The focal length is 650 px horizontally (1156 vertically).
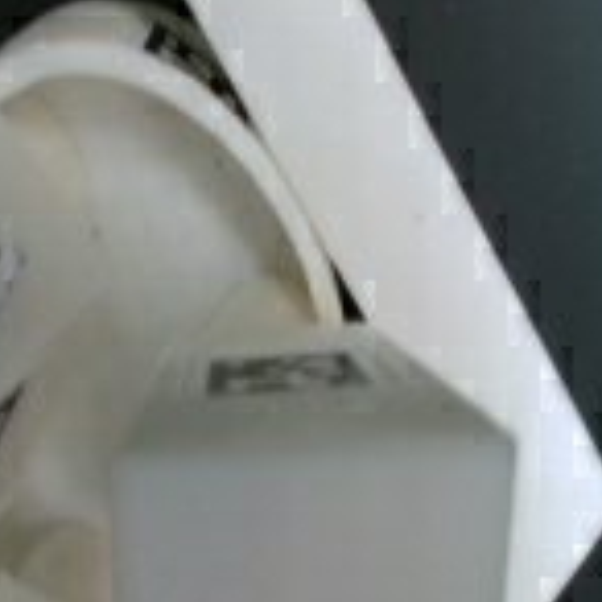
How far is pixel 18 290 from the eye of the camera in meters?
0.089

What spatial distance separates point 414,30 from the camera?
13.7cm

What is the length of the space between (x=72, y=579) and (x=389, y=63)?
3.58 inches

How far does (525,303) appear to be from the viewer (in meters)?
0.152

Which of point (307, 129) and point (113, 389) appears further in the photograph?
point (113, 389)

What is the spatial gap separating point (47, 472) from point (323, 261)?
72 mm

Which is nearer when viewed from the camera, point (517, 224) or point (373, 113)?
point (373, 113)

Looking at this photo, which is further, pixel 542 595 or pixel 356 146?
pixel 542 595

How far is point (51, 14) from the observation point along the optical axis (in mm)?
125

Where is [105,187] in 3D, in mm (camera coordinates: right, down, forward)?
(-40, -13, 130)

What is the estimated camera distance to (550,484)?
5.07 inches

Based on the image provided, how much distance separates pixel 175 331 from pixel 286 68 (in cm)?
4.7

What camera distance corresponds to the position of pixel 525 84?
5.57 inches

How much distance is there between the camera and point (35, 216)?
3.99 inches

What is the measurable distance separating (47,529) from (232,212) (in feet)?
0.201

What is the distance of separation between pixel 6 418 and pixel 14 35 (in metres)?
0.059

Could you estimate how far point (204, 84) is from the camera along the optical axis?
0.354ft

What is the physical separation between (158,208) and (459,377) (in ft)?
0.202

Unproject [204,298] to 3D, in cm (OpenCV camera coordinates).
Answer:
(-2.0, 0.0, 13.6)

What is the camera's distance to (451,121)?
5.58 inches

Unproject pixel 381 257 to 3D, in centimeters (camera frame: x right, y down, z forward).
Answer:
(1.4, -0.4, 11.5)
